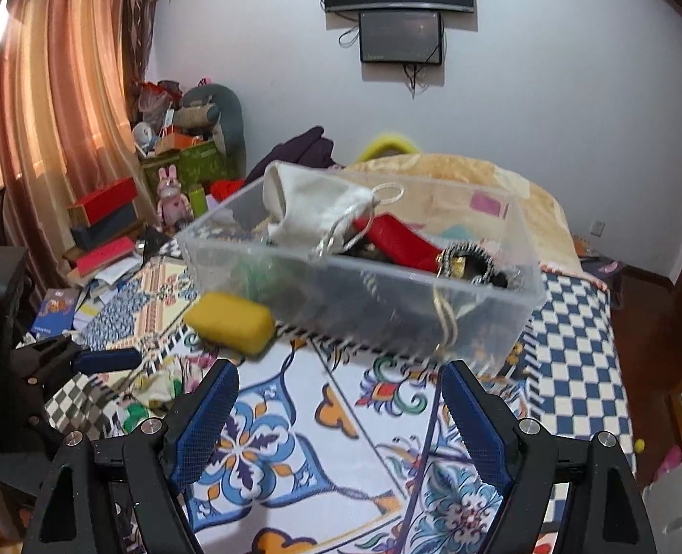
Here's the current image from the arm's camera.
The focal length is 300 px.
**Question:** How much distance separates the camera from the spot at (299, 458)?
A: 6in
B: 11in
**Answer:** A

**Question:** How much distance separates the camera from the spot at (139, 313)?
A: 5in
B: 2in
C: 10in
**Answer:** C

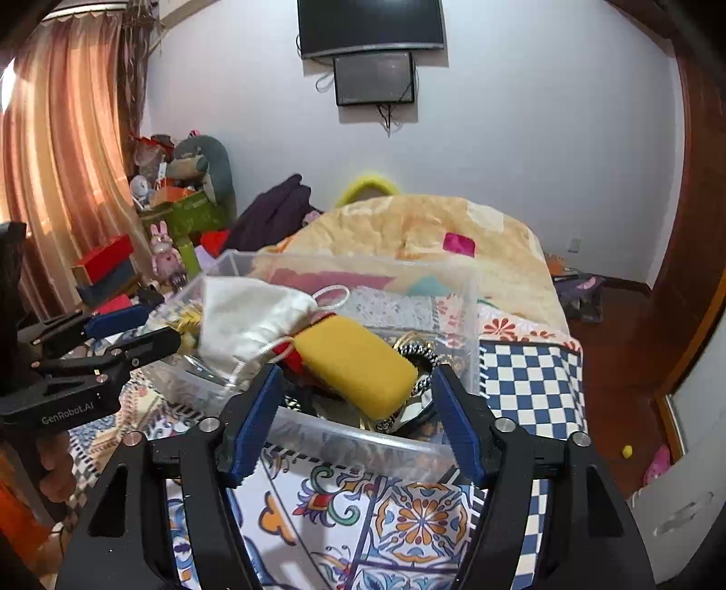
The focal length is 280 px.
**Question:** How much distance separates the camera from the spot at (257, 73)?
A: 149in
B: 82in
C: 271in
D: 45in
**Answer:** D

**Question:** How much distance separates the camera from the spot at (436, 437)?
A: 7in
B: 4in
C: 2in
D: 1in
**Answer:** A

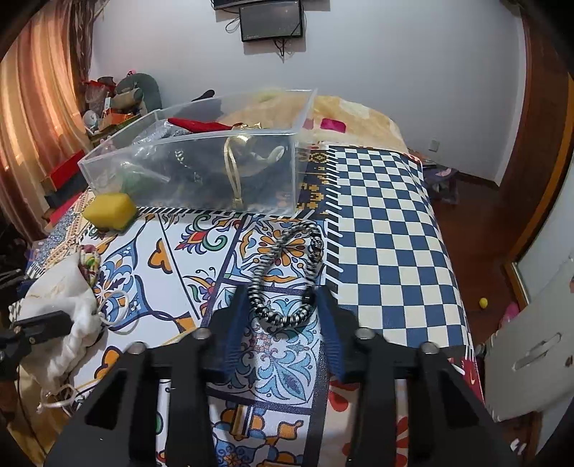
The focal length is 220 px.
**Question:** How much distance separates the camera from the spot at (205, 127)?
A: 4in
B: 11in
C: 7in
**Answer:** C

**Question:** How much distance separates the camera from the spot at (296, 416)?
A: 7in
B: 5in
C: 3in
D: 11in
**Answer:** C

